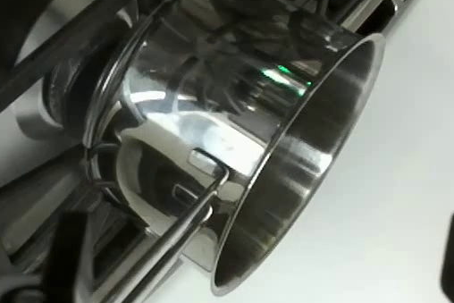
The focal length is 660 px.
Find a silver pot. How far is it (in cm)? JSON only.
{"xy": [229, 98], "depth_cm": 33.1}
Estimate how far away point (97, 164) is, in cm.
37.6
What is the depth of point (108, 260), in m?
0.523
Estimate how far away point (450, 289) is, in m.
0.156
